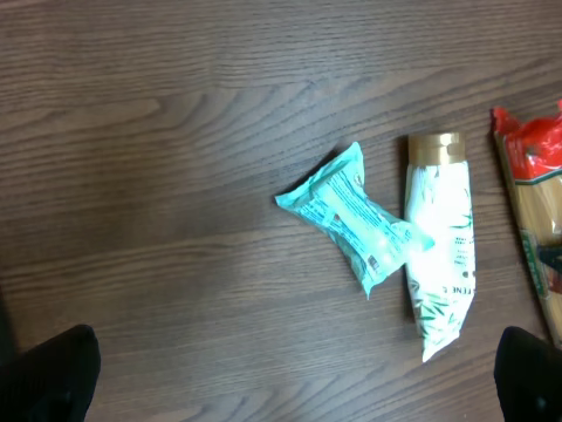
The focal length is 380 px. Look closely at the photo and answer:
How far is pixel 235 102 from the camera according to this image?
13.00 inches

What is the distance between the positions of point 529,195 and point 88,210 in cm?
39.3

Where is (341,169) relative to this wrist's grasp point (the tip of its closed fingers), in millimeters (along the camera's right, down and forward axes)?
(49, -69, 226)

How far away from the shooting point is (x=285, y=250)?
0.35 metres

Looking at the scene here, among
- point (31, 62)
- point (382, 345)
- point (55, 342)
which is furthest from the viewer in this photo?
point (382, 345)

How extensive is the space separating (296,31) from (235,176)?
0.447ft

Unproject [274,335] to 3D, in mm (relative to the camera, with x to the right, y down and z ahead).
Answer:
(-6, 120, 366)

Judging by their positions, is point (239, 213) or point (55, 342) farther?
point (239, 213)

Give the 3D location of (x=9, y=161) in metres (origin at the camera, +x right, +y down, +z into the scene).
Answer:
(-0.223, -0.041, 0.316)

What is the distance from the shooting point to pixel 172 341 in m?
0.35

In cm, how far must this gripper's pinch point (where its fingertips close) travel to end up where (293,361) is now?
30.0

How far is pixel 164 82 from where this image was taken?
32.1 cm

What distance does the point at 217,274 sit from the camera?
0.35 metres

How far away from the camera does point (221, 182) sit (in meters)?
0.34

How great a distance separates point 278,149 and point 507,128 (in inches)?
8.58

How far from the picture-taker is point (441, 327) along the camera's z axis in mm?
345

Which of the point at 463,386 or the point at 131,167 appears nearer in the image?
the point at 131,167

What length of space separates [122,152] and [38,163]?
6.8 cm

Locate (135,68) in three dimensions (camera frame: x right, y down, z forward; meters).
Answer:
(-0.120, -0.118, 0.317)

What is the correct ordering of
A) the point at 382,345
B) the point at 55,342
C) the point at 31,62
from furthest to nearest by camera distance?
the point at 382,345
the point at 31,62
the point at 55,342

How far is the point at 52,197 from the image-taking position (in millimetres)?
324

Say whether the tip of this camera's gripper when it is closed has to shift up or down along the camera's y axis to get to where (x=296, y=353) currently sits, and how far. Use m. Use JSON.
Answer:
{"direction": "down", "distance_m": 0.106}

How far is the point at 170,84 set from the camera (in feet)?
1.06

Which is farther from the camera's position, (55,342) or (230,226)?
(230,226)

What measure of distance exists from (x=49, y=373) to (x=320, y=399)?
0.35 meters

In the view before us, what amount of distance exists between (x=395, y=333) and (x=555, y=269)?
162 mm

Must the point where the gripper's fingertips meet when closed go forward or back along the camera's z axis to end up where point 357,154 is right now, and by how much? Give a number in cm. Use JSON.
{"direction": "forward", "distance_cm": 23.0}
